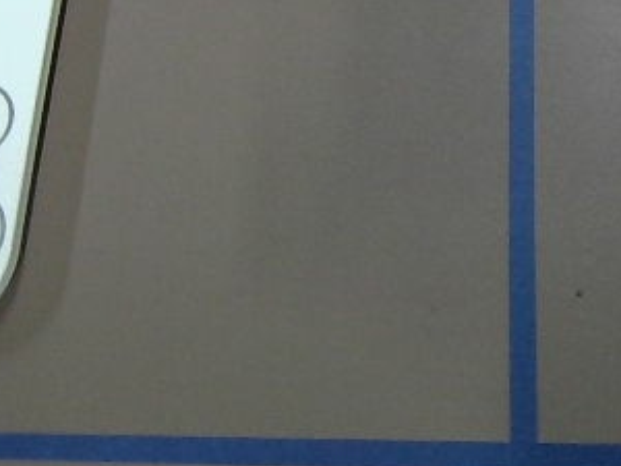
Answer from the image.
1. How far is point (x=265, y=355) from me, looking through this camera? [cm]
roughly 37.5 cm
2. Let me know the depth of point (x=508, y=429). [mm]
roughly 341 mm
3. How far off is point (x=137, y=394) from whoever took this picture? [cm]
roughly 38.9 cm
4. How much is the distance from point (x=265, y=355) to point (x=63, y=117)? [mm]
roughly 142 mm
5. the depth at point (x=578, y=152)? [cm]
roughly 35.2 cm
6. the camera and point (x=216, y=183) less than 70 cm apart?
yes
